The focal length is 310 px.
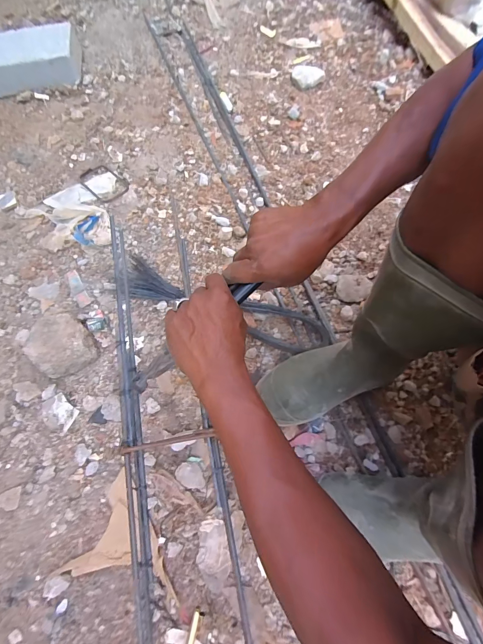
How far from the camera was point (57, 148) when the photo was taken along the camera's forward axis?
72.6 centimetres

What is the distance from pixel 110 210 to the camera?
0.661m

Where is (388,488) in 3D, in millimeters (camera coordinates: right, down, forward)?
(200, 226, 446)

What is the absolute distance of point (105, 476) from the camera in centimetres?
48.4

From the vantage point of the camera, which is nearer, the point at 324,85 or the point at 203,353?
the point at 203,353

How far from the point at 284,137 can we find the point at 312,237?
1.937ft

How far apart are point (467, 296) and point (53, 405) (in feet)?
1.881

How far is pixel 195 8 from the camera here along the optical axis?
0.961m

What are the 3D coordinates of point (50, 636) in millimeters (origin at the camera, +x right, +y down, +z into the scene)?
(-248, 404, 413)

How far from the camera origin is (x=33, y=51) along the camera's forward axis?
0.735 metres

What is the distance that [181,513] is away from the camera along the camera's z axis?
47.4cm

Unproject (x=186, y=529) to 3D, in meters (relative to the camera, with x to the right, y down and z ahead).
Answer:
(-0.082, 0.301, 0.467)

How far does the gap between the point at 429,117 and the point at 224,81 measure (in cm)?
75.0

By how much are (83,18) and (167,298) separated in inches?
40.54

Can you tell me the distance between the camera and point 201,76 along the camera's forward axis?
842mm

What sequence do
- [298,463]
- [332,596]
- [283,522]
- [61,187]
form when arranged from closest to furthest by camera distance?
[332,596]
[283,522]
[298,463]
[61,187]

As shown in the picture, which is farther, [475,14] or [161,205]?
[475,14]

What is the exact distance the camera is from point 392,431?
537mm

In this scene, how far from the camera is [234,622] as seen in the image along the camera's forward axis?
432 mm

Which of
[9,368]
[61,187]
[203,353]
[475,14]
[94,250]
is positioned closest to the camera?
[203,353]

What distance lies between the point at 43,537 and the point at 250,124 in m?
0.941

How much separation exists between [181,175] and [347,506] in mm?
720

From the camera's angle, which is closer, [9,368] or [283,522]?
[283,522]
